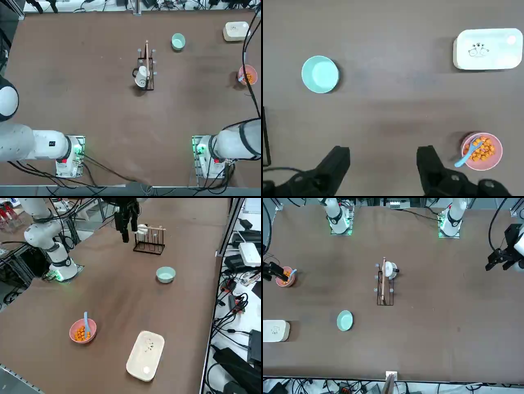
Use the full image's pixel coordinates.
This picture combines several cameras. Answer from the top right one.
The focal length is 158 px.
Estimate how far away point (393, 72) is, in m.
0.547
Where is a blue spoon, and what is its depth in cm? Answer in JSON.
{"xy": [469, 153], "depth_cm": 53.7}
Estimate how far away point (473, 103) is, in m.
0.561
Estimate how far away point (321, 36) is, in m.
0.532
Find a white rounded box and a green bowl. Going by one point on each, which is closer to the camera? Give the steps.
White rounded box: pixel (488, 49), depth ≈ 47.1 cm
Green bowl: pixel (320, 74), depth ≈ 54.5 cm
Compare the depths: 47.1 < 54.5
Answer: white rounded box
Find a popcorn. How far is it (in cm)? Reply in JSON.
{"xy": [485, 150], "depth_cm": 56.3}
